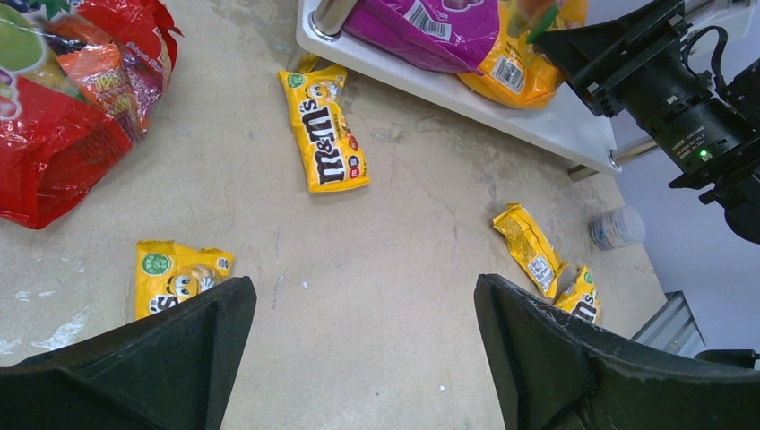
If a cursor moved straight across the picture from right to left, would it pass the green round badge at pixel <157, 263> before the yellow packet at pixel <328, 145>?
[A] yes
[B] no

B

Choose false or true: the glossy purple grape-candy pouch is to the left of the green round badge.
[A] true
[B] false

B

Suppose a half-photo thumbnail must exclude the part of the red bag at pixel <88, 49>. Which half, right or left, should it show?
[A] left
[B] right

B

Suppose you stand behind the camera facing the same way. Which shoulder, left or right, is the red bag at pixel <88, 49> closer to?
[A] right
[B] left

B

